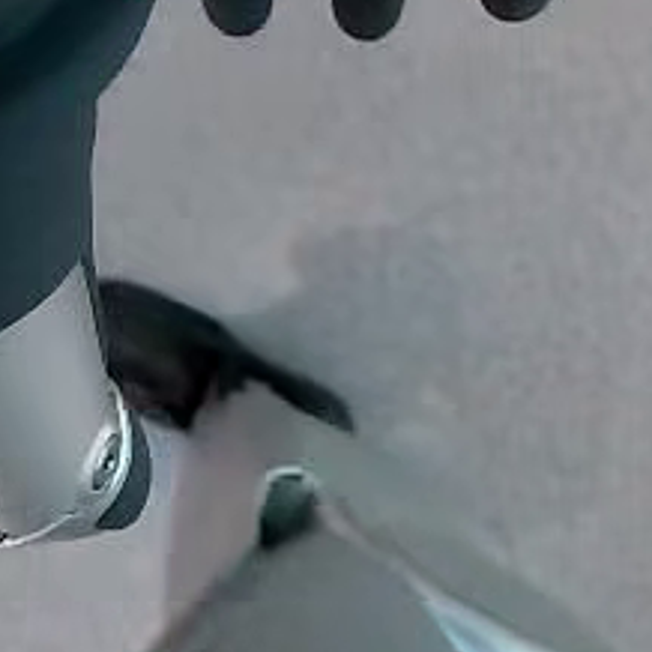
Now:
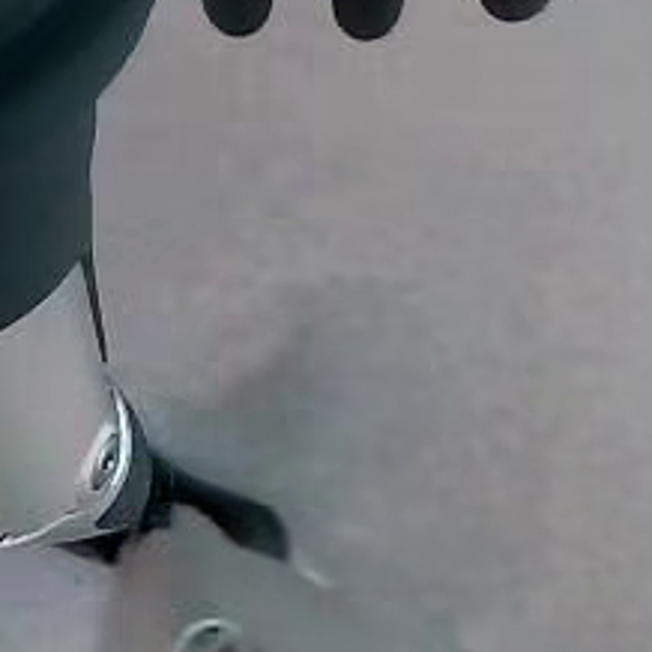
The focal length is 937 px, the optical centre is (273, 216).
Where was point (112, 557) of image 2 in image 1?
[178, 427]
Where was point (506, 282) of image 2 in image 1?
[596, 204]
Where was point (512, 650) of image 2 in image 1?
[560, 562]
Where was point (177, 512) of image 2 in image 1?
[250, 384]
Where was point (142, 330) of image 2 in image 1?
[225, 215]
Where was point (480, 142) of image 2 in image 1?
[585, 60]
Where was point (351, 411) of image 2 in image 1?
[424, 315]
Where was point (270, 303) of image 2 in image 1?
[354, 201]
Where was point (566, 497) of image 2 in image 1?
[631, 422]
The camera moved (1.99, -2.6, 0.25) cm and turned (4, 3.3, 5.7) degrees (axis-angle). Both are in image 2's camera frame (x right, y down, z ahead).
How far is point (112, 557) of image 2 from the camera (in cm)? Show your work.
Match in image 1: (178, 427)
Lens distortion: small
Without the rotation = (178, 427) rotated by (-4, -3.3, -5.7) degrees = (146, 510)
Disparity in y = 510 − 557 = -47 px
Pixels from centre = 510 − 216 = 294 px
Depth = (focal length × move down − pixels from centre × move ahead) / disparity = (937 × (-2.6) − 294 × 0.25) / (-47) = (-2436.2 − 73.5) / (-47) = -2509.7 / (-47) = 53.4 cm
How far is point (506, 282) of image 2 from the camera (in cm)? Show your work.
Match in image 1: (596, 204)
Lens distortion: small
Without the rotation = (596, 204) rotated by (-4, -3.3, -5.7) degrees = (537, 240)
Disparity in y = 240 − 282 = -42 px
Pixels from centre = 240 − 216 = 24 px
Depth = (focal length × move down − pixels from centre × move ahead) / disparity = (937 × (-2.6) − 24 × 0.25) / (-42) = (-2436.2 − 6) / (-42) = -2442.2 / (-42) = 58.1 cm
